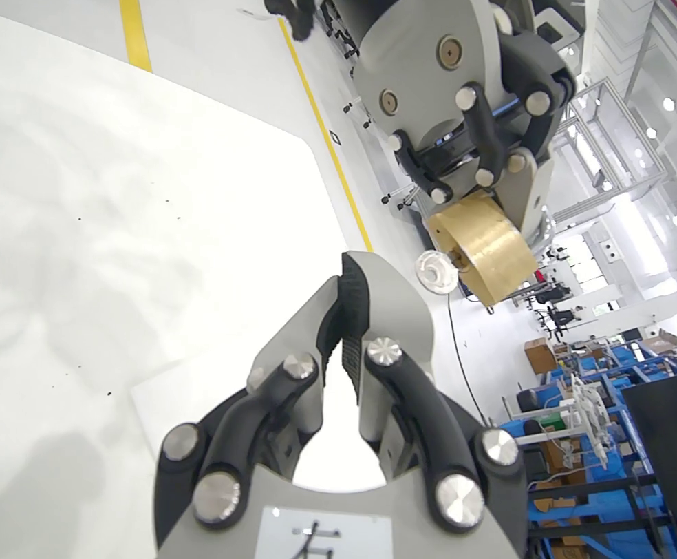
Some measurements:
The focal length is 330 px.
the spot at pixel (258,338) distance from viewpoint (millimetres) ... 416
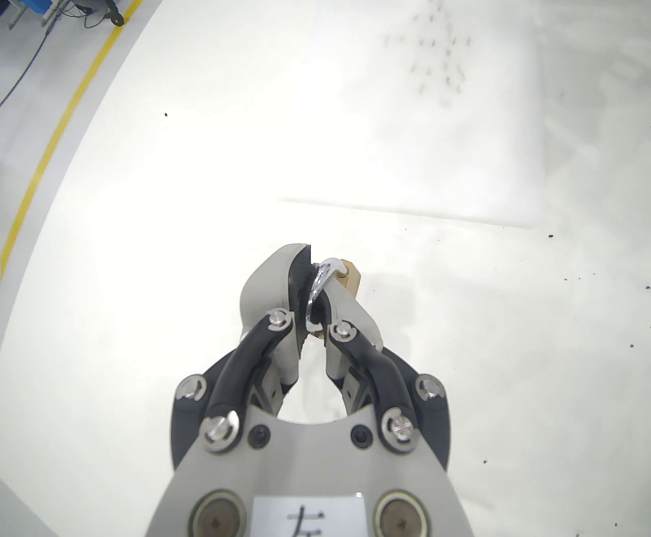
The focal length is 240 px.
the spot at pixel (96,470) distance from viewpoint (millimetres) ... 187
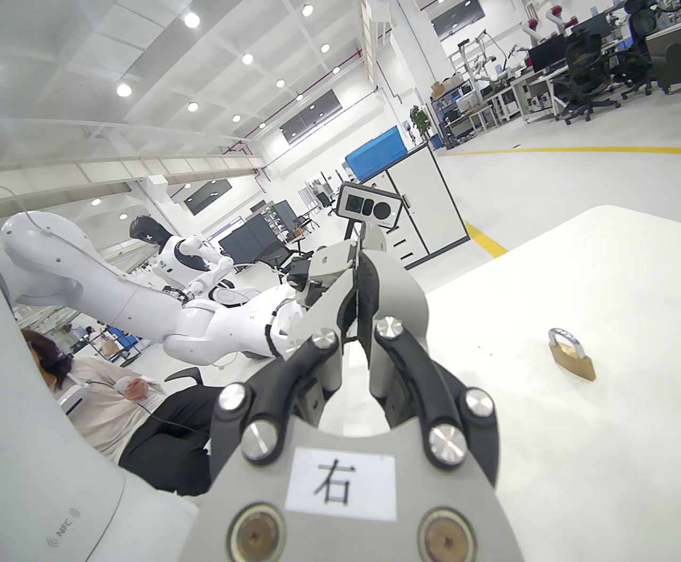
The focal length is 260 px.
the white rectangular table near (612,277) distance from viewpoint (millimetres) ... 338
